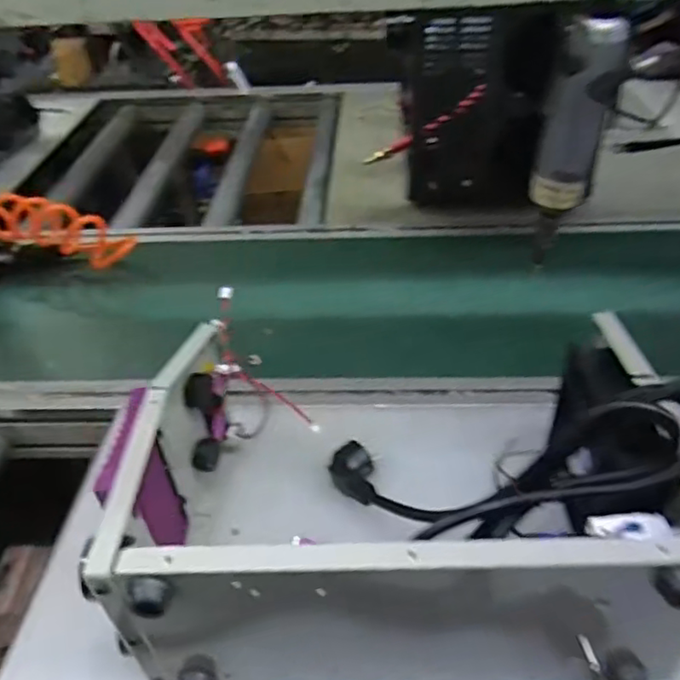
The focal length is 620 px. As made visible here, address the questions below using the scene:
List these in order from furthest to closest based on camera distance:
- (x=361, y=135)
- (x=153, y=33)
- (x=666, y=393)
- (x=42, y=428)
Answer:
(x=153, y=33)
(x=361, y=135)
(x=42, y=428)
(x=666, y=393)

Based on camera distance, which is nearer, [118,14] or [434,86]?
[118,14]

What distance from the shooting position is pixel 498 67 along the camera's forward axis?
0.854 m

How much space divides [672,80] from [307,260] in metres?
0.958

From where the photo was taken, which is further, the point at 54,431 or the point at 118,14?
the point at 54,431

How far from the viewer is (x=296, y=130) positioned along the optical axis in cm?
152.7

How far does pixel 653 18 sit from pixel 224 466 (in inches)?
58.83

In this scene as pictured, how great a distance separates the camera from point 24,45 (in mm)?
1091

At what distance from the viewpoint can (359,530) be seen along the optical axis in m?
0.487

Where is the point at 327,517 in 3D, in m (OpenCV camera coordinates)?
(-0.010, 0.146, 0.508)

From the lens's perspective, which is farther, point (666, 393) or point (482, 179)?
point (482, 179)

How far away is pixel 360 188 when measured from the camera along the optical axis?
3.275ft

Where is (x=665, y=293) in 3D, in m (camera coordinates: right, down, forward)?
(0.455, -0.064, 0.866)

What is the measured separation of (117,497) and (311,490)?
0.672ft

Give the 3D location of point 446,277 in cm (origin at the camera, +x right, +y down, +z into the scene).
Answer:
(13.3, -7.8, 78.4)

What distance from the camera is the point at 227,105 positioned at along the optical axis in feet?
4.855

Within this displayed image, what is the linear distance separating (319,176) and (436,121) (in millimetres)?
253

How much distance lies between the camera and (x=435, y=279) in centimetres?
78.7

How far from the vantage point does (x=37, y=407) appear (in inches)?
26.47

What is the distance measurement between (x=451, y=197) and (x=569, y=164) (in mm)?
492

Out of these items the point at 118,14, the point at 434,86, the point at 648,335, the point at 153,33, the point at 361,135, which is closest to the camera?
the point at 118,14

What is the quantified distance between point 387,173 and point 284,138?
0.595 meters

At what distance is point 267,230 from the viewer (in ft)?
3.048
